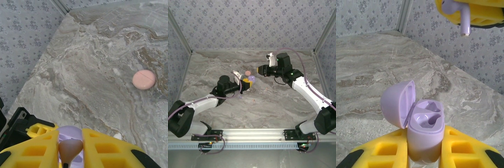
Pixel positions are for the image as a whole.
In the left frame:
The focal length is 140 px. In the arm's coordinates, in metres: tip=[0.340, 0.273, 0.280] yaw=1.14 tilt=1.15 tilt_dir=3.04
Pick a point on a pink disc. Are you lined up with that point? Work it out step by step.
Pink disc: at (144, 79)
Going straight down, the gripper lands at: (72, 136)
Gap right in the picture ≈ 0.047 m
Gap up in the picture ≈ 0.164 m
Picture right, in the arm's axes = (cos(yaw), sin(yaw)) = (cos(1.14), sin(1.14)) = (0.418, 0.909)
Picture up, in the arm's axes = (-sin(yaw), cos(yaw)) = (-0.909, 0.418)
Move = gap right × picture right + gap up × picture up = 0.047 × (0.418, 0.909) + 0.164 × (-0.909, 0.418) = (-0.129, 0.111) m
New position = tip + move = (0.340, 0.273) + (-0.129, 0.111) = (0.211, 0.384) m
Length of the move = √((-0.129)² + 0.111²) = 0.170 m
Lined up (within 0.02 m)? 0.170 ≥ 0.02, so no
